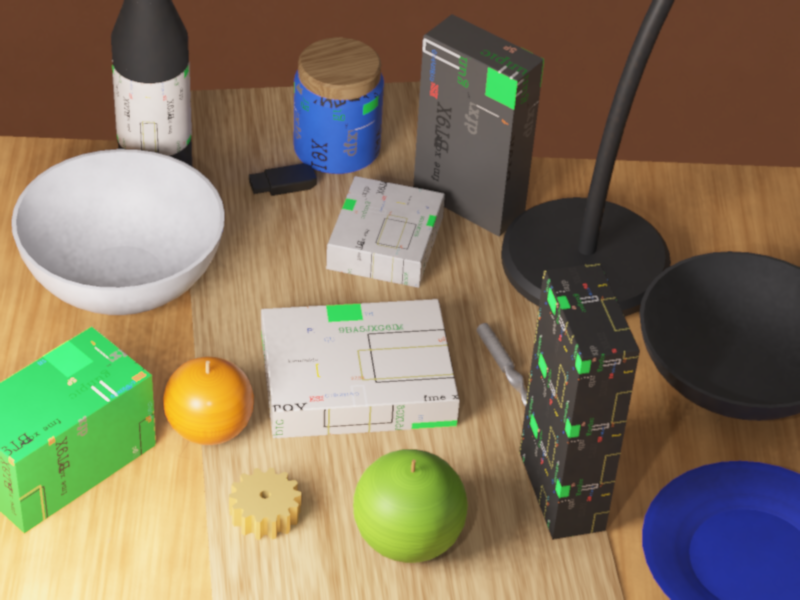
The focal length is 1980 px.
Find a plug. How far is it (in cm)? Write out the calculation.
Pixel: (283, 179)
Endpoints: (250, 185), (314, 175)
Size in the image = √((314 − 250)² + (185 − 175)²) = 65 px
Real size ≈ 5.4 cm
Distance from the camera = focal length × real size / size in the image = 1980 × 5.4 / 65 = 164.5 cm
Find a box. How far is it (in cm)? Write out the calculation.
Pixel: (385, 231)
Endpoints: (337, 221), (434, 241)
Size in the image = √((434 − 337)² + (241 − 221)²) = 99 px
Real size ≈ 7.8 cm
Distance from the camera = focal length × real size / size in the image = 1980 × 7.8 / 99 = 156.0 cm
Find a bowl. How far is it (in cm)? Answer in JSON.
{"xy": [728, 333], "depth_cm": 152.8}
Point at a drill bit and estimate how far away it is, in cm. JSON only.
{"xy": [502, 358], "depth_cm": 148.7}
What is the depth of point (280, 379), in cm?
143.4
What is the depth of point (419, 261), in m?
1.53
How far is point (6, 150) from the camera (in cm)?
164.9
